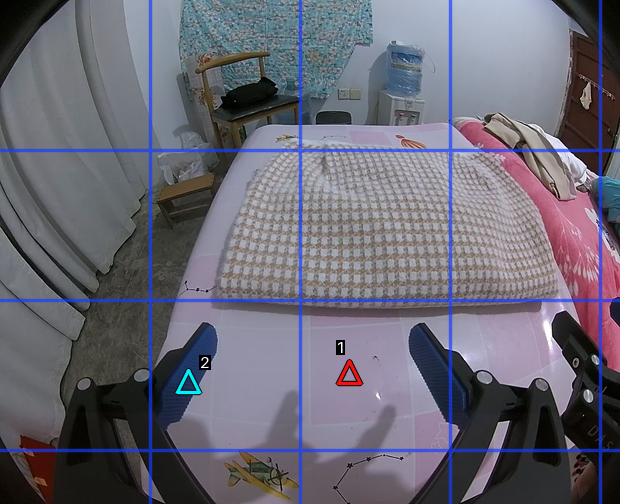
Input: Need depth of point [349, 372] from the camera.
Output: 19.9 cm
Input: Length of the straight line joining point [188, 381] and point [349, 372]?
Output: 16.1 cm
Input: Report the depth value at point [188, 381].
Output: 7.4 cm
